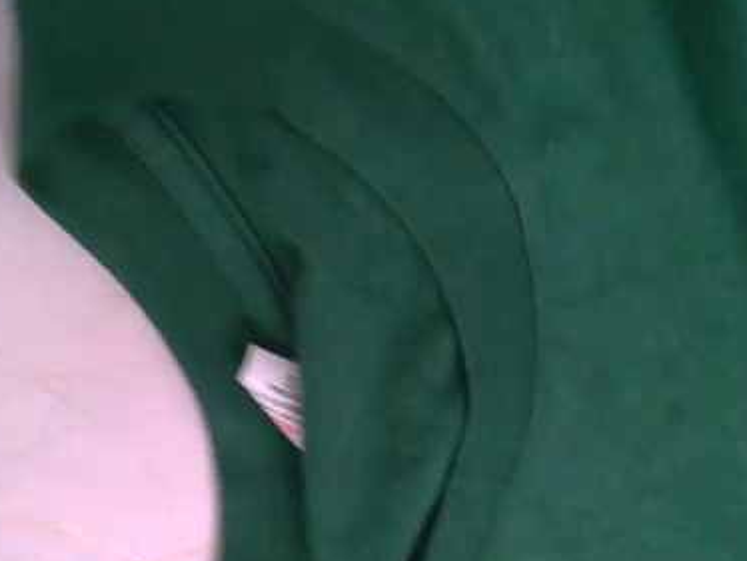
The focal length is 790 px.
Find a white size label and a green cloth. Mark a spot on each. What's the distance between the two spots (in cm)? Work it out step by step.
White size label: pixel (272, 378), depth: about 18.2 cm
Green cloth: pixel (544, 178), depth: about 18.1 cm
Offset in the image plane: about 7.8 cm
Depth offset = 18.2 - 18.1 = 0.1 cm
Straight-line distance = sqrt(offset in the image plane^2 + depth offset^2) = sqrt(7.8^2 + 0.1^2) = 7.8 cm
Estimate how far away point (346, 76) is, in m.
0.17
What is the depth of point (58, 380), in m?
0.17
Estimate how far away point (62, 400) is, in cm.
17.3
